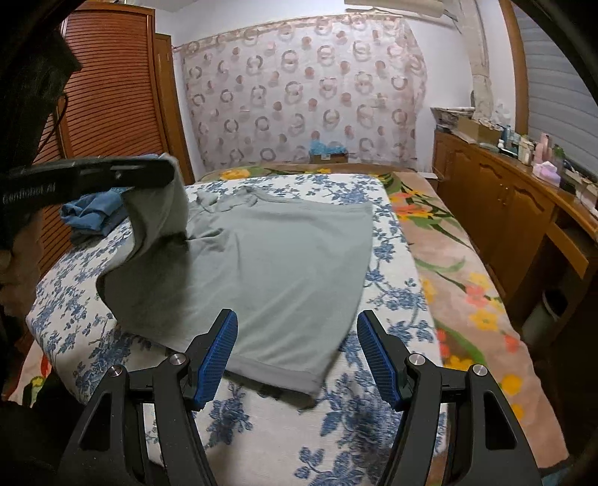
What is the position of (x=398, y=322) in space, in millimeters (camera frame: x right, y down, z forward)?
(66, 44, 141)

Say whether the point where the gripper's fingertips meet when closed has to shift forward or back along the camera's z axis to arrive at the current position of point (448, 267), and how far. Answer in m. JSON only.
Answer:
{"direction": "forward", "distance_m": 0.443}

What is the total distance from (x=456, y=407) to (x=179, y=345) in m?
0.161

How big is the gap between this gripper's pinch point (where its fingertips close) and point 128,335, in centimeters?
14.6

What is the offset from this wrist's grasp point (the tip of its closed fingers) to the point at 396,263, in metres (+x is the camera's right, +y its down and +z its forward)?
(0.082, -0.030, 0.058)

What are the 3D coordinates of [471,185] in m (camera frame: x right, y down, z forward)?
(1.214, -0.493, 1.257)

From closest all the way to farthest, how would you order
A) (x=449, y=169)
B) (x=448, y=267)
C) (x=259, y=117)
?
(x=448, y=267)
(x=449, y=169)
(x=259, y=117)

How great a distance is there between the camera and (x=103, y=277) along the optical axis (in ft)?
0.450

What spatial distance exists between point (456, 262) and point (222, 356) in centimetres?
70.8

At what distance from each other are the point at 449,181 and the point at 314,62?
1531mm

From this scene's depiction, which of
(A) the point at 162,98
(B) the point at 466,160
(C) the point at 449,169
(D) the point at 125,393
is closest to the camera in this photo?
(D) the point at 125,393

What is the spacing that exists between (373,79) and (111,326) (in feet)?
7.284

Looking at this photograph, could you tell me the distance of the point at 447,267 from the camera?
573 millimetres

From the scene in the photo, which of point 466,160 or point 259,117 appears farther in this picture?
point 259,117

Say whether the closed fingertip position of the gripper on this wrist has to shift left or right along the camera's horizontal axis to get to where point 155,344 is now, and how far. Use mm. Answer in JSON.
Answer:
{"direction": "left", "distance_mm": 109}

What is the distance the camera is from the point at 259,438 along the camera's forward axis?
9.4 cm

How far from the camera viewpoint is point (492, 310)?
1.409 feet

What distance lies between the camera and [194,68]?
61.28 inches

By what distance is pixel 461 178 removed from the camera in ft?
4.514

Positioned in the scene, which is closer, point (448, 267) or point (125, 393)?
point (125, 393)

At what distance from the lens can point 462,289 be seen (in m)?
0.499

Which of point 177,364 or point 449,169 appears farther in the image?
point 449,169

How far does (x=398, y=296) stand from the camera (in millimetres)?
159

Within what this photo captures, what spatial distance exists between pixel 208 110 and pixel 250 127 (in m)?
0.499

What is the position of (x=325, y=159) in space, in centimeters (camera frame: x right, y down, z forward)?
(21.5, -79.9, 181.4)

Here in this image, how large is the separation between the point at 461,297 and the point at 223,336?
590mm

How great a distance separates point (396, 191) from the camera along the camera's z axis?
1081 millimetres
